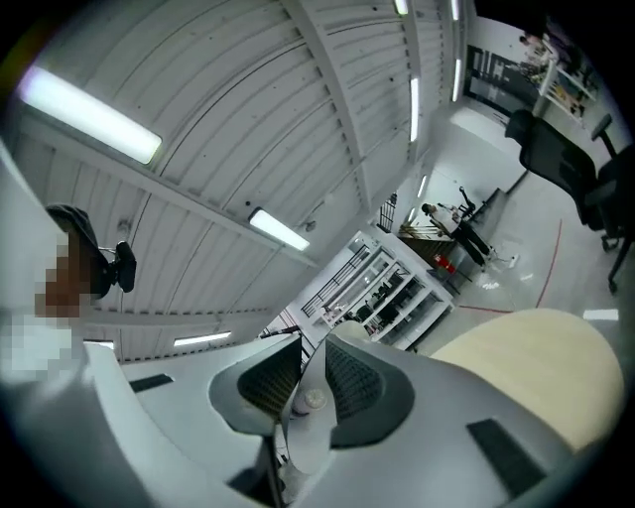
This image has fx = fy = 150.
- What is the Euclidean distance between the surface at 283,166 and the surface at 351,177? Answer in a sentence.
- The segment joining the surface at 283,166 and the surface at 351,177 has a length of 1.526 m.
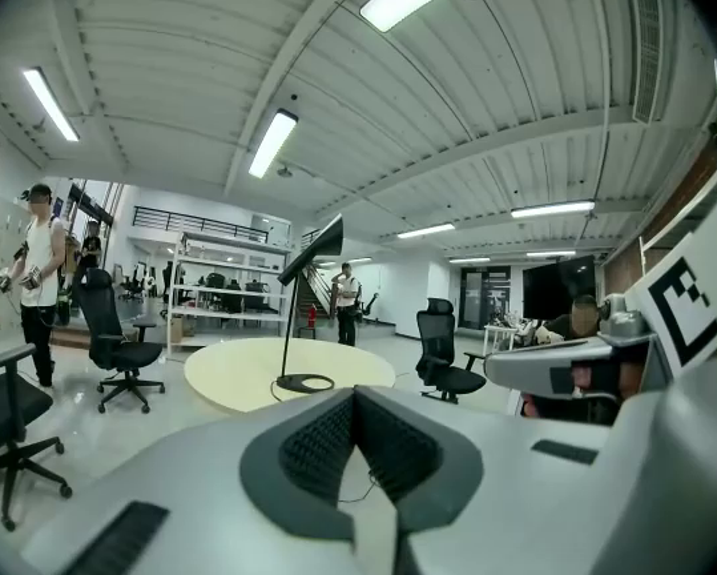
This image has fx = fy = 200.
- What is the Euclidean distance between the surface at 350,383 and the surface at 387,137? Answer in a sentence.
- The segment joining the surface at 350,383 and the surface at 387,137 has a length of 2.518 m.
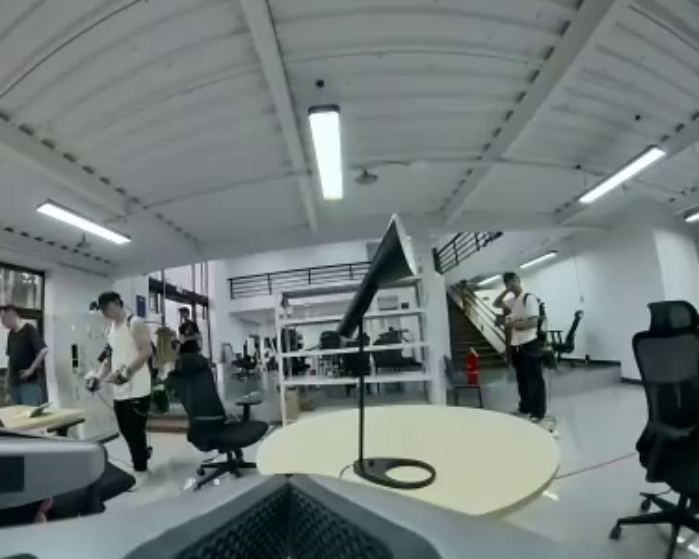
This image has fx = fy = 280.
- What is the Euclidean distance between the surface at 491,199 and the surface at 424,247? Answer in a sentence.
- The segment joining the surface at 491,199 and the surface at 424,247 has a length of 1.245 m.
